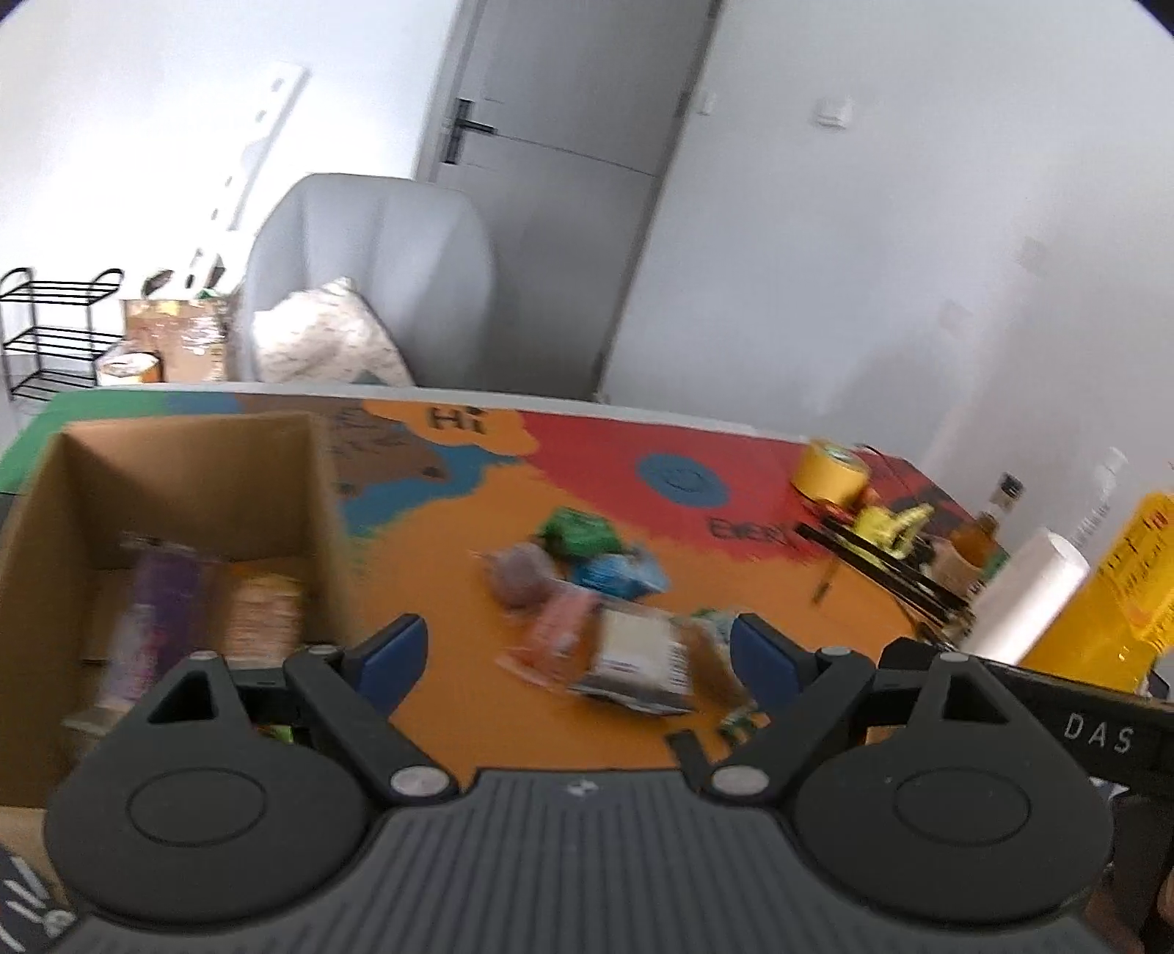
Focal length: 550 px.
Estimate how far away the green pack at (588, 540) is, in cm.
36.9
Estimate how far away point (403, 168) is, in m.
1.533
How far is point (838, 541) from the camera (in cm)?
51.3
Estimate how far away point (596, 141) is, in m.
1.641
